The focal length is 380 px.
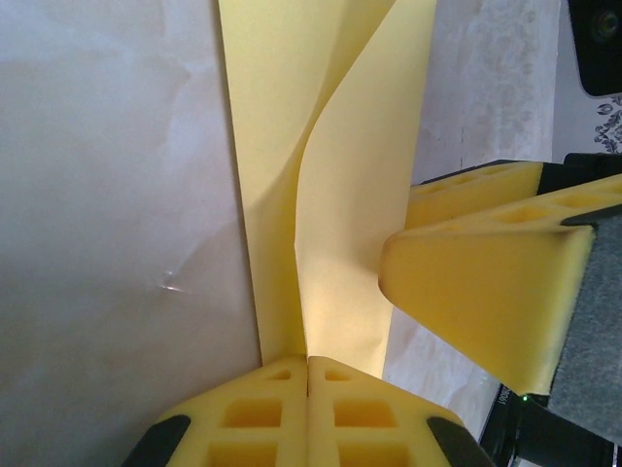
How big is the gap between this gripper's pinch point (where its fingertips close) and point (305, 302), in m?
0.02

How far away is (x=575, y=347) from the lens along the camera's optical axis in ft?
0.23

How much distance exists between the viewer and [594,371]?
0.07 metres

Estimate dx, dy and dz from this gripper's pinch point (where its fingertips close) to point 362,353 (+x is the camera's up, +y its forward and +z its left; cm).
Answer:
(-0.1, 2.0, -1.7)

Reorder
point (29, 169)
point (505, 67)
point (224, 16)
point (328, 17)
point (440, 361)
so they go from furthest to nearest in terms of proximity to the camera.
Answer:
point (505, 67) → point (440, 361) → point (328, 17) → point (224, 16) → point (29, 169)

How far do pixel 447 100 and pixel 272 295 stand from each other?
128 mm

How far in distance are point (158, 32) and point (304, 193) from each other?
4.5 centimetres

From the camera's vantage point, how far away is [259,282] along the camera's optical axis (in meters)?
0.09

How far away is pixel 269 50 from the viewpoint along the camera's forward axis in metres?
0.08

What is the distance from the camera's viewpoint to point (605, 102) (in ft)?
1.47

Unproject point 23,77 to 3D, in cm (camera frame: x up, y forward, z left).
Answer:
(2.1, 5.0, 3.7)

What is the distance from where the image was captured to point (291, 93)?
8.7 cm

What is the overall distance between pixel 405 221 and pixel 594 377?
60 millimetres

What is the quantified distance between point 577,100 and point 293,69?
0.52m

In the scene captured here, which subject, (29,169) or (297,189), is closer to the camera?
(29,169)

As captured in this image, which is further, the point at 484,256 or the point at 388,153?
the point at 388,153

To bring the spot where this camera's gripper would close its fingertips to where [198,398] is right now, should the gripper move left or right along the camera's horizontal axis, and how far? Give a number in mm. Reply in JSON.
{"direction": "left", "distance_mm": 20}

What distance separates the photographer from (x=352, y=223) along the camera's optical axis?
103 millimetres

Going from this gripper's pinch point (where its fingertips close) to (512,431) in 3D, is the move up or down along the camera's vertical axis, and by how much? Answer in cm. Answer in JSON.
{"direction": "down", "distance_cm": 12.8}

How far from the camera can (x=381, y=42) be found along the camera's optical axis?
0.11 m

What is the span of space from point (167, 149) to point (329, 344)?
0.218 ft

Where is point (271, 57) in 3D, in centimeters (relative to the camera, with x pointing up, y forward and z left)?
(3.8, 8.2, 0.7)

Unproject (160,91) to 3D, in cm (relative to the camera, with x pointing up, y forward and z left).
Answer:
(2.5, 6.5, 2.4)

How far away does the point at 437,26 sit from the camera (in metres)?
0.15

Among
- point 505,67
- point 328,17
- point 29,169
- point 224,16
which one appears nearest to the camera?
point 29,169

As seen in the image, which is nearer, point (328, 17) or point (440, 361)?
point (328, 17)
